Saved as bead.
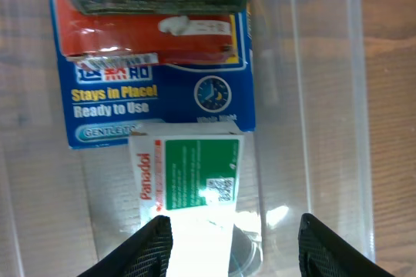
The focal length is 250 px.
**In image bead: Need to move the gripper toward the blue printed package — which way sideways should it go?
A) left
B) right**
A

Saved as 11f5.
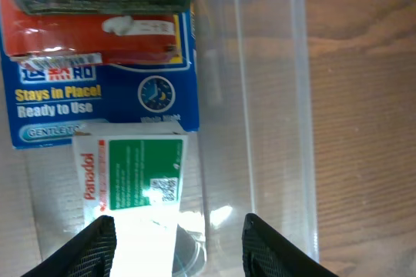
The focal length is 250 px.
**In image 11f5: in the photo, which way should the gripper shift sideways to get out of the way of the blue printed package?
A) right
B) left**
A

